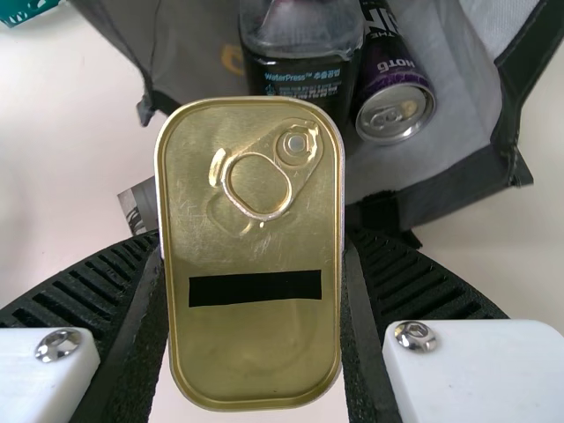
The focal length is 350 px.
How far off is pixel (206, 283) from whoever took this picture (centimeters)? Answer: 10.3 cm
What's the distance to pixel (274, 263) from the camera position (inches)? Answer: 4.1 in
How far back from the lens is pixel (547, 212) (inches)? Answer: 9.5 in
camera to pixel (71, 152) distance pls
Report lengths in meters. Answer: 0.326 m
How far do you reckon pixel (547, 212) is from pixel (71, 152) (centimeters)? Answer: 40.0 cm
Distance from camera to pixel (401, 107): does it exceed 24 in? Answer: nope
